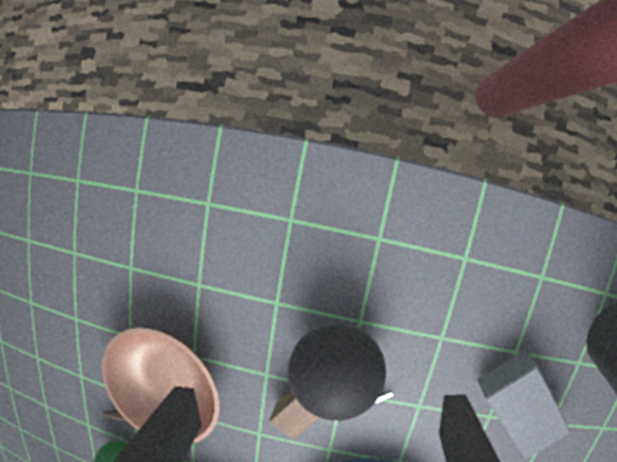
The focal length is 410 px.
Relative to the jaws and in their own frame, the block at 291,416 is 3.3 cm left, 9.7 cm down and 12.8 cm forward.
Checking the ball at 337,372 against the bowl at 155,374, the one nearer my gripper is the ball.
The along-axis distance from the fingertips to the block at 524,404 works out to 12.2 cm.
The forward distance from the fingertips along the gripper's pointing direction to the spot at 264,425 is 15.2 cm.
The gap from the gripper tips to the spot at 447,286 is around 16.4 cm.
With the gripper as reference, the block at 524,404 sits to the right.
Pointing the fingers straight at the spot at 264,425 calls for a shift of 5.9 cm left and 12.4 cm down.
